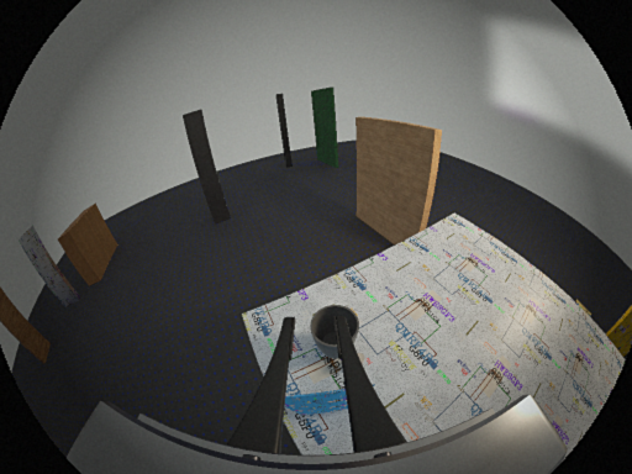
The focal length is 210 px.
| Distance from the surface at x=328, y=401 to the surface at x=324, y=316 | 0.18 metres |
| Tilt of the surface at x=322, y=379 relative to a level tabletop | 0 deg |
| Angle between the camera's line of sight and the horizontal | 36 deg |
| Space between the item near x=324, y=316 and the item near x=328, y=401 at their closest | 0.06 metres |
